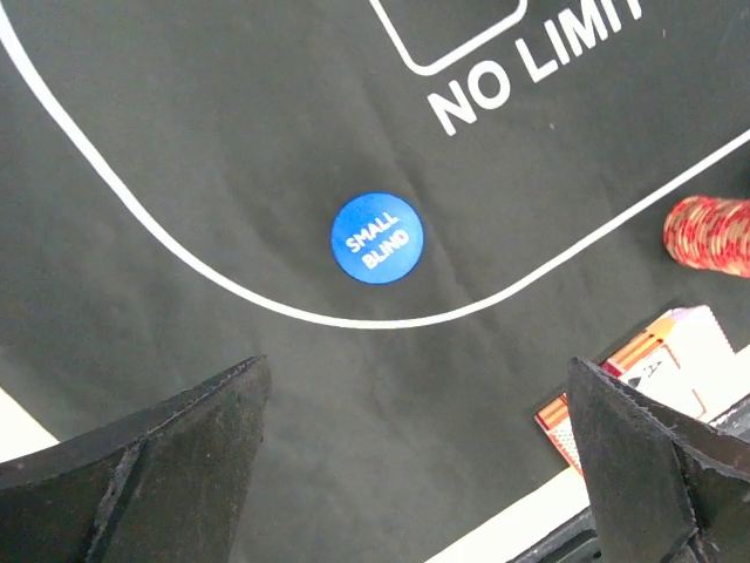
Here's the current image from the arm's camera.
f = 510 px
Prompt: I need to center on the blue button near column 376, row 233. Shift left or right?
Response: left

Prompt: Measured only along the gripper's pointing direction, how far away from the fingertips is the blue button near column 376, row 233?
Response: 11.9 cm

